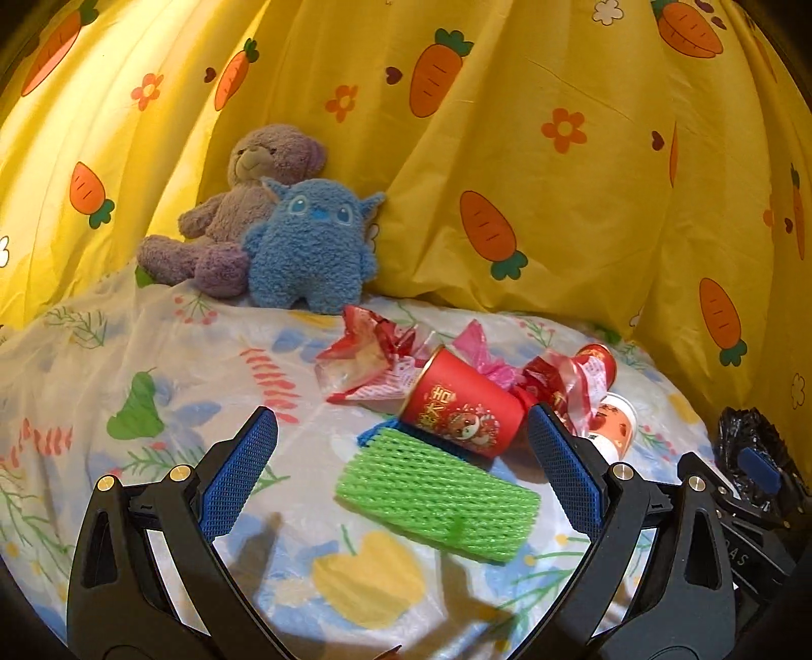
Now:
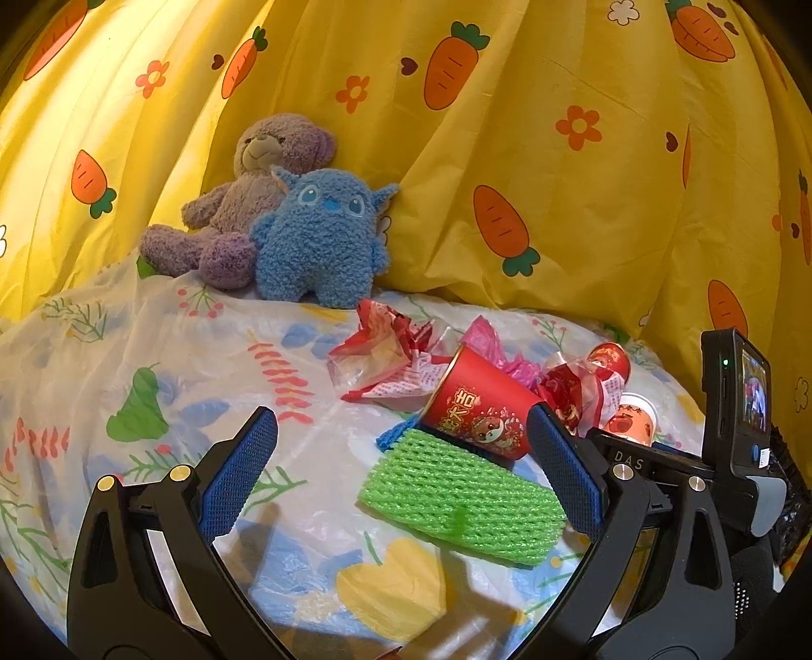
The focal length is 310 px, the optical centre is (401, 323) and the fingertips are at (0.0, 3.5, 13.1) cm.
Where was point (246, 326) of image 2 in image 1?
[238, 332]
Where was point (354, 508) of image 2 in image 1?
[332, 502]
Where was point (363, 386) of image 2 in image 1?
[347, 389]
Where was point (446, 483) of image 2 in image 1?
[417, 479]
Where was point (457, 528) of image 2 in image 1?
[427, 522]
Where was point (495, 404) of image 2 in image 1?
[471, 400]
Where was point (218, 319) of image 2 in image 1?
[212, 326]
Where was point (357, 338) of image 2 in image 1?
[343, 343]
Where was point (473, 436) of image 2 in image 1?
[450, 432]
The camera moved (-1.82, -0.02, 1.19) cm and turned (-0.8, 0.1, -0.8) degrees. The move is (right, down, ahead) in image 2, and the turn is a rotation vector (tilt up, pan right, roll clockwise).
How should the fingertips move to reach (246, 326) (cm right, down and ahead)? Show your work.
Match in image 1: (238, 332)
Lens distortion: too large to triangulate
Depth: about 31.2 cm
Right of the camera: about -17.2 cm
Down from the camera: about 0.3 cm
Offset = (right, down, depth) - fingertips = (-17.2, 0.3, 31.2) - (0.0, 3.5, 13.1) = (-17.2, -3.2, 18.1) cm
If I closed now, would that point be between the fingertips? no
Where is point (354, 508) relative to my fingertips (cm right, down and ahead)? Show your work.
Match in image 1: (332, 502)
Lens distortion: too large to triangulate
Depth: about 16.5 cm
Right of the camera: about -2.9 cm
Down from the camera: about 11.4 cm
Offset = (right, down, depth) - fingertips = (-2.9, 11.4, 16.5) - (0.0, 3.5, 13.1) = (-2.9, 7.9, 3.4) cm
If I closed now, would that point be between the fingertips? no
